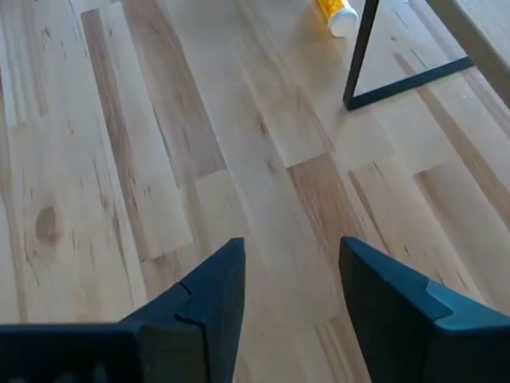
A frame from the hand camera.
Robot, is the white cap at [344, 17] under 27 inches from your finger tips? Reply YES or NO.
YES.
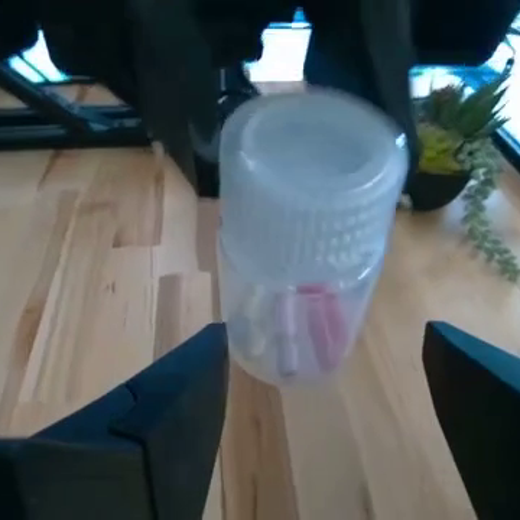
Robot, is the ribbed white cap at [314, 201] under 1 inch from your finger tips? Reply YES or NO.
NO.
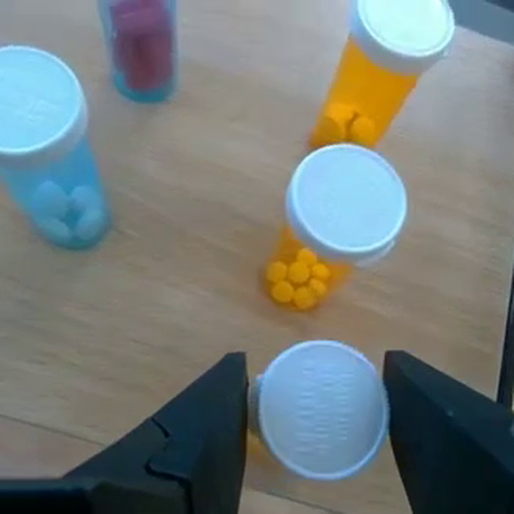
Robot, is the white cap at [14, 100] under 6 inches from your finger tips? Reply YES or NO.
YES.
